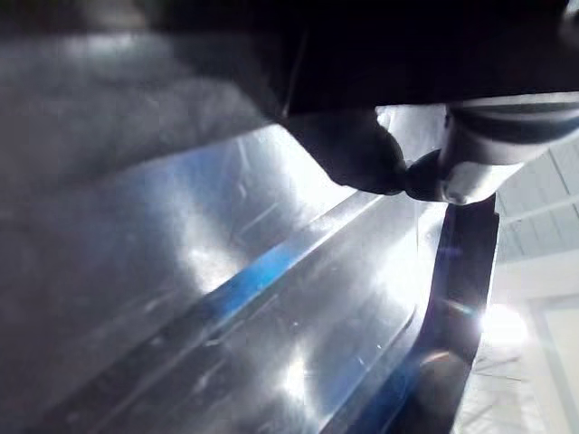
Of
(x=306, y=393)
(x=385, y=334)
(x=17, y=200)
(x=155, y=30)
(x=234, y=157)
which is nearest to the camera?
(x=17, y=200)

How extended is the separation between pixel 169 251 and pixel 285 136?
2.03 inches

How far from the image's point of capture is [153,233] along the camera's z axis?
0.068 m

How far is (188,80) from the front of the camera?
67 mm

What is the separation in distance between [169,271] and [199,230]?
1.3 centimetres

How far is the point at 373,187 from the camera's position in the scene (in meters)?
0.118

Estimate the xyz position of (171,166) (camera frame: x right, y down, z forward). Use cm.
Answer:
(-3.2, -1.7, 7.1)

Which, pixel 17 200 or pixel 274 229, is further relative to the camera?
pixel 274 229

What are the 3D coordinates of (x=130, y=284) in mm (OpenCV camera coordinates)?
(-40, 12, 68)

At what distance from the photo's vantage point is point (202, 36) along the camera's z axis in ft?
0.198

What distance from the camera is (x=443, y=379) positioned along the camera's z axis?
0.564 ft

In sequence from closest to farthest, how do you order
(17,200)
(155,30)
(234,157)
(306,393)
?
(17,200) → (155,30) → (234,157) → (306,393)

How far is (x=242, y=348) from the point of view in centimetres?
9.9

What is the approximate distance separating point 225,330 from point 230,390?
2.1cm

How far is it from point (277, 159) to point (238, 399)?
0.083 metres

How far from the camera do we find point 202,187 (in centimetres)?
7.8

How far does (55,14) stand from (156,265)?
0.053 metres

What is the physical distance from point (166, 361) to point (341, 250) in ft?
0.272

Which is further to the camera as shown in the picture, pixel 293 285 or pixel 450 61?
pixel 293 285

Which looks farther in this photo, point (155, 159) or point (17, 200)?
point (155, 159)

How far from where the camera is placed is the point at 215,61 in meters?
0.065

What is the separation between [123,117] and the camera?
6.2cm

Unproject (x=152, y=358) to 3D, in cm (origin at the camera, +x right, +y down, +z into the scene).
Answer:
(-3.9, 3.3, 7.5)
